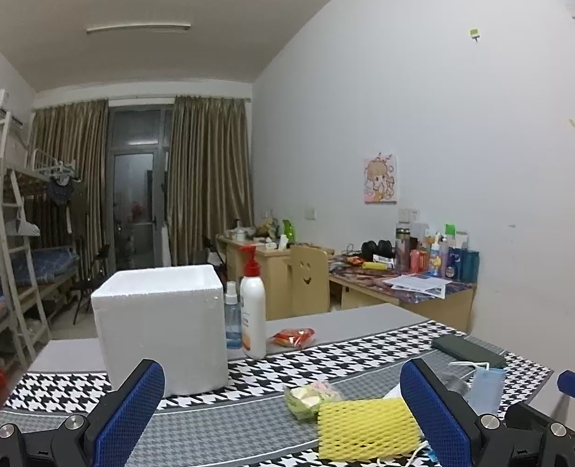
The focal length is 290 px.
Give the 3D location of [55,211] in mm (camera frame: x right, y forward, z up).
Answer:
(-3068, 2883, 441)

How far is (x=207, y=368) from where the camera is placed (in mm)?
349

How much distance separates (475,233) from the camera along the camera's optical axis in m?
1.143

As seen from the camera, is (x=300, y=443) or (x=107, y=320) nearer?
(x=300, y=443)

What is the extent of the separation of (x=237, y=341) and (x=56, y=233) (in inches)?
149.99

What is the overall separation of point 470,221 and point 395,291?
59.4cm

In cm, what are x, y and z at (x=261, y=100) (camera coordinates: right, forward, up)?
(-35.4, 373.6, 190.3)

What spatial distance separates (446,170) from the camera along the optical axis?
4.240 feet

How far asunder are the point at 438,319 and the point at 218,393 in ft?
3.101

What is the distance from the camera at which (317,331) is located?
1.969 feet

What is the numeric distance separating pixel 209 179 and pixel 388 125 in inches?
108.88

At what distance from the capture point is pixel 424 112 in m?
1.389

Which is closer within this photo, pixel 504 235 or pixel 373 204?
pixel 504 235

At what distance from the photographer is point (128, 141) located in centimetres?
348.3

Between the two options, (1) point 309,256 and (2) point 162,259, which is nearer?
(1) point 309,256

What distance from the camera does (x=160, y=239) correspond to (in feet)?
12.249

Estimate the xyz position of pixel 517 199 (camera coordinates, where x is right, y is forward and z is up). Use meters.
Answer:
(0.986, 0.933, 0.194)

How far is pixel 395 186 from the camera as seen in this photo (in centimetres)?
163.2

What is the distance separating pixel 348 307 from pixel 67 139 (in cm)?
404.4

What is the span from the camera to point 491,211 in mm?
1062

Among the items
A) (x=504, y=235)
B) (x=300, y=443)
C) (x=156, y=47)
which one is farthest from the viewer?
(x=156, y=47)

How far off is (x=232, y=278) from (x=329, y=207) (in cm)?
133.7

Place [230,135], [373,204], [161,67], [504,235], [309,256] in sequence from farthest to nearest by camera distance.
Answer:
[230,135], [161,67], [373,204], [309,256], [504,235]
